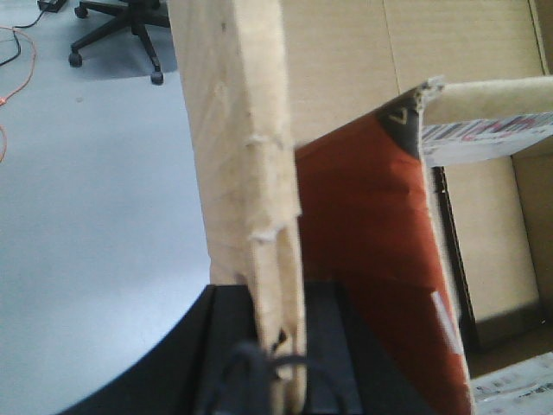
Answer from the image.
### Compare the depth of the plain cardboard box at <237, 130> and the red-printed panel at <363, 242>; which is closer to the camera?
The plain cardboard box.

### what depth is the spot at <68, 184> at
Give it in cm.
Roughly 135.9 cm.

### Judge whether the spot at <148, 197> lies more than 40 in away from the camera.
Yes.

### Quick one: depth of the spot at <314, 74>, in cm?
Roughly 29.2 cm.

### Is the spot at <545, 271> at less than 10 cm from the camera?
No.

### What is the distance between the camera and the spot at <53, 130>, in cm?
Roughly 141.6 cm.

